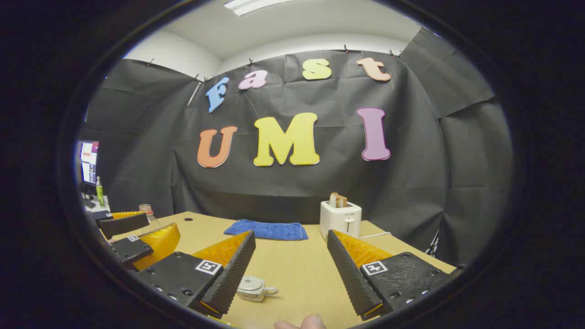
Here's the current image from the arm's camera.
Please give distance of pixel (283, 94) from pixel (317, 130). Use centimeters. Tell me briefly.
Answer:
A string stretched from pixel (283, 94) to pixel (317, 130) would measure 38.0 cm.
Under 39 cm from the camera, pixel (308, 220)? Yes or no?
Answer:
No
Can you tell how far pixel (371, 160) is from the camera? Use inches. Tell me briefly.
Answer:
Measured from the camera, pixel (371, 160) is 25.4 in away.
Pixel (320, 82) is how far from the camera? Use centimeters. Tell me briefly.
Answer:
The camera is separated from pixel (320, 82) by 73.5 cm.
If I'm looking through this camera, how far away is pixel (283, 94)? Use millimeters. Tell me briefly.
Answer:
Pixel (283, 94) is at a depth of 806 mm.
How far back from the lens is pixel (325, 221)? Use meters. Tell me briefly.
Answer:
The depth of pixel (325, 221) is 0.548 m.
